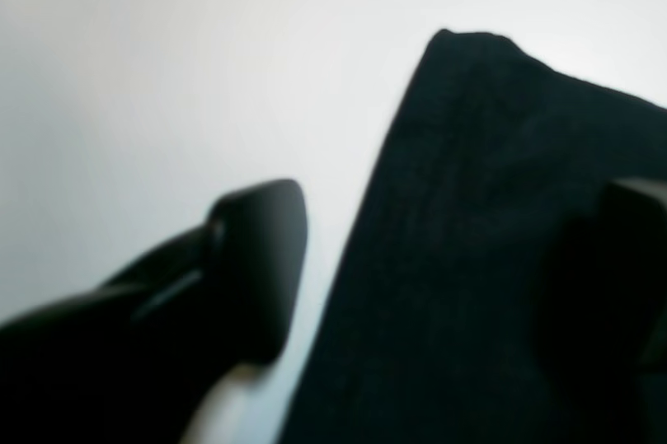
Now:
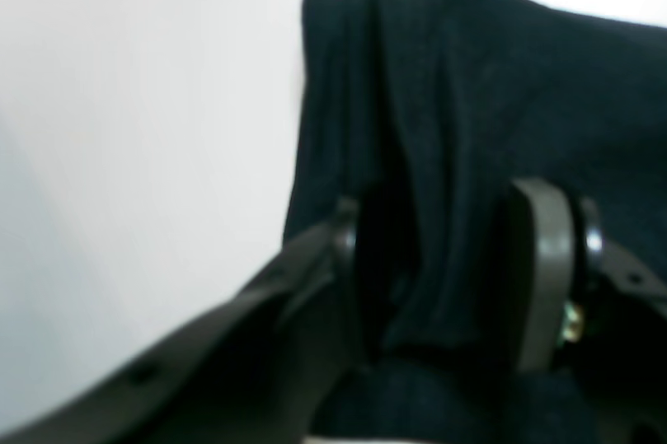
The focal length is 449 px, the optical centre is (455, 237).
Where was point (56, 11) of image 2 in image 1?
out of view
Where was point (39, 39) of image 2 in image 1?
out of view
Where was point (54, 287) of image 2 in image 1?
out of view
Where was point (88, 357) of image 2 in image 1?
out of view
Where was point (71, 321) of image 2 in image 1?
out of view
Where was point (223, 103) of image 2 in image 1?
out of view
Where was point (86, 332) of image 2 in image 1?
out of view
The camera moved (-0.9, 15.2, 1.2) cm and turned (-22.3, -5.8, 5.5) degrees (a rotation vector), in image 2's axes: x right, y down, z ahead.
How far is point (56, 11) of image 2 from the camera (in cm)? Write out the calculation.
In image 1: out of view, so can't triangulate
Estimated depth ~ 13.4 cm
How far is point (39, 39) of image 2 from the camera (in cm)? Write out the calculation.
In image 1: out of view, so can't triangulate
Estimated depth ~ 13.6 cm
